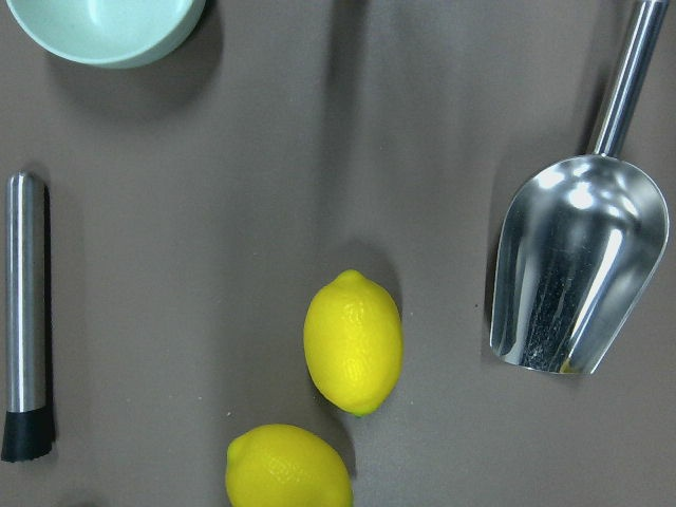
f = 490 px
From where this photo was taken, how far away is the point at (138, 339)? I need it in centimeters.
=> 36.6 cm
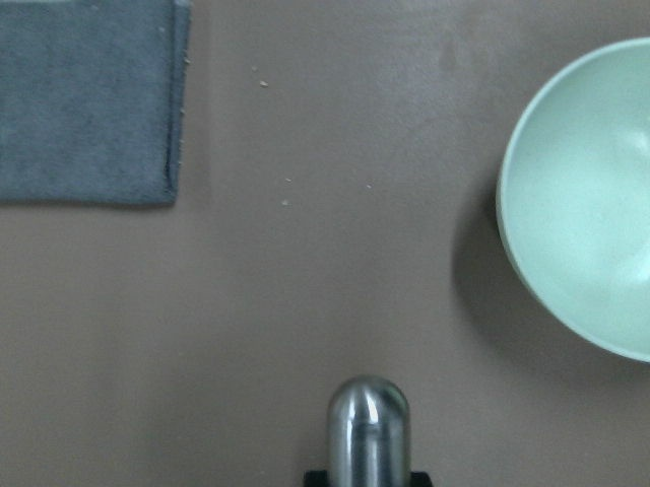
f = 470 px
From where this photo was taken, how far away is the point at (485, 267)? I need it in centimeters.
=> 25.0 cm
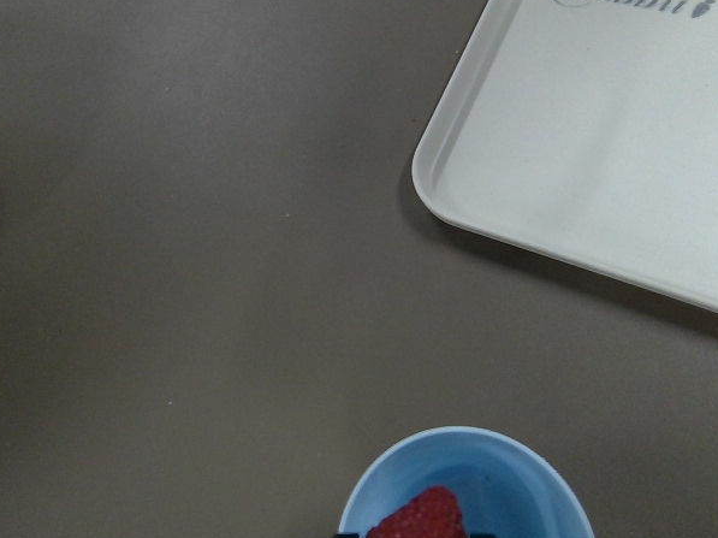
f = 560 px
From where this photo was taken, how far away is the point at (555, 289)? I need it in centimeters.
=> 26.8 cm
